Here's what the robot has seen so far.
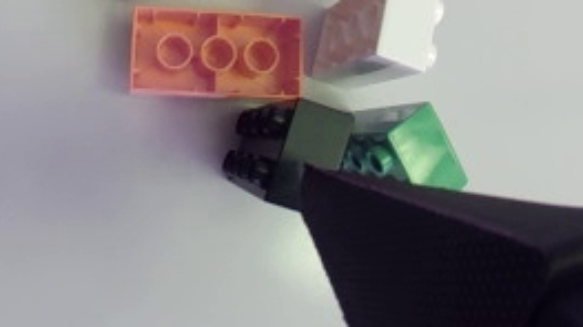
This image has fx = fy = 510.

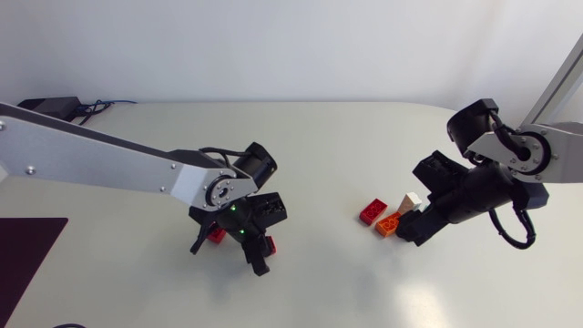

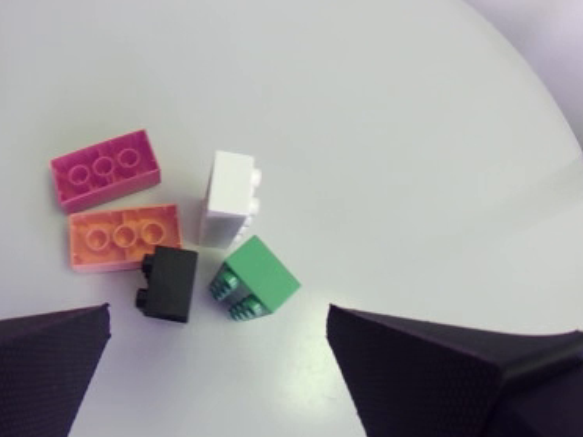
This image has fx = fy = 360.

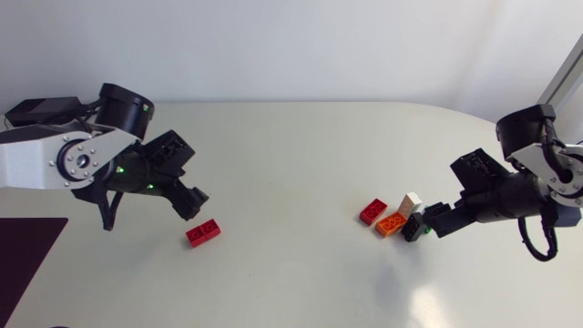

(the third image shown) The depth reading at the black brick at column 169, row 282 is 0.14 m.
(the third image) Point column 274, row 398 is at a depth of 0.19 m.
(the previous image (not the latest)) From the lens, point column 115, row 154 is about 0.20 m away.
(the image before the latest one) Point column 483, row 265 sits 0.28 m from the camera.
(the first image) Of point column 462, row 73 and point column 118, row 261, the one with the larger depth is point column 462, row 73.
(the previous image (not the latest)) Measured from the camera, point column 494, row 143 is 0.34 m away.
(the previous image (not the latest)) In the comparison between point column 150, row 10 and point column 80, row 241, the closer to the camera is point column 80, row 241.
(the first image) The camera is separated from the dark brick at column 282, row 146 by 0.14 m.
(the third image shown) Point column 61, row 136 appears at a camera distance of 0.20 m.
